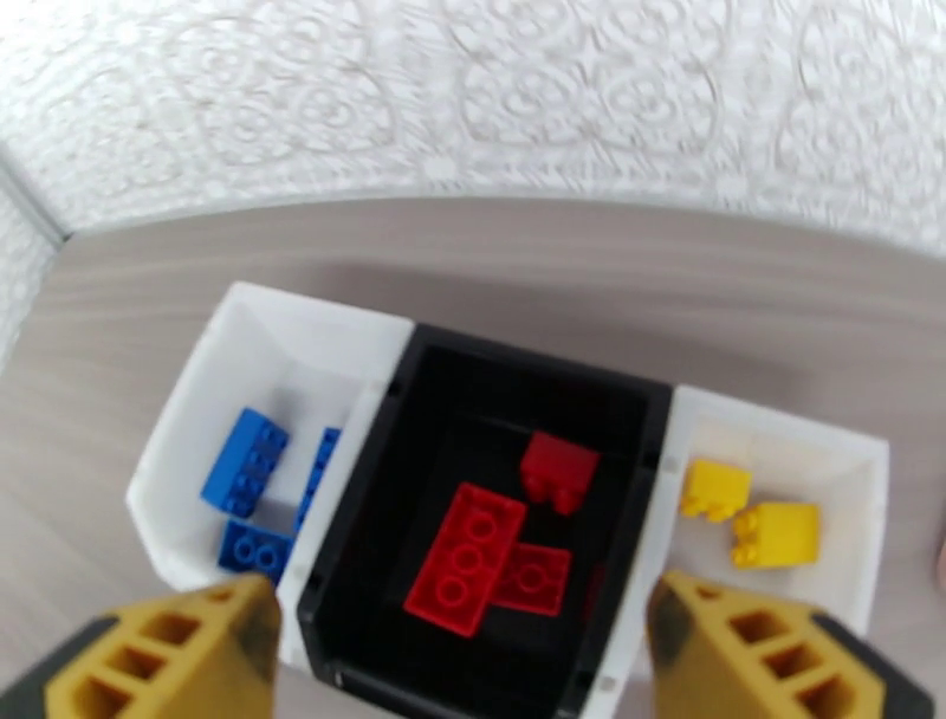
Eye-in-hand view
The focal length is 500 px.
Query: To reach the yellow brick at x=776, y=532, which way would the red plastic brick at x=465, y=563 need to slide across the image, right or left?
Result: Right
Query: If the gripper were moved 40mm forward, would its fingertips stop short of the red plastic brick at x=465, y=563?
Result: Yep
